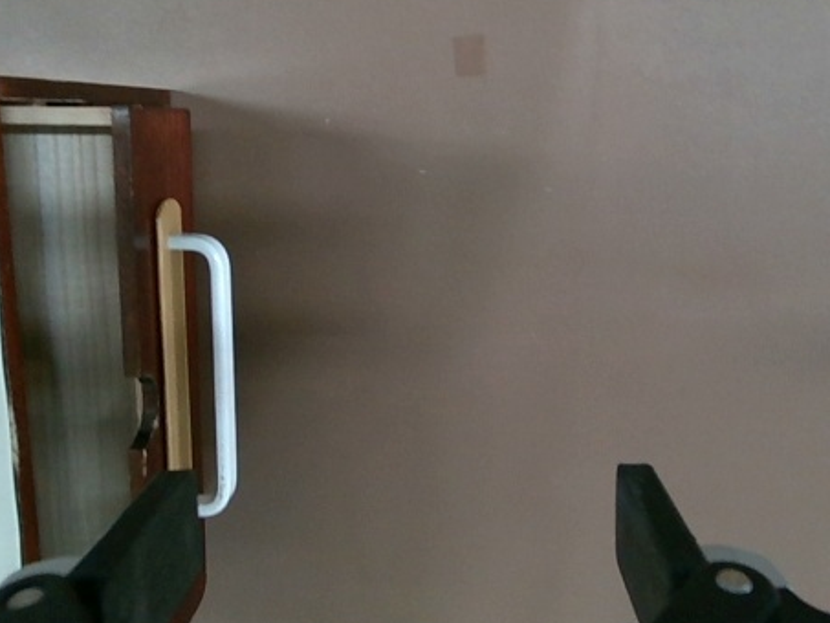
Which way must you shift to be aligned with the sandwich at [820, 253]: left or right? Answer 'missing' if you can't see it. missing
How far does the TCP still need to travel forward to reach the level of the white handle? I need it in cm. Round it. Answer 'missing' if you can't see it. ~24 cm.
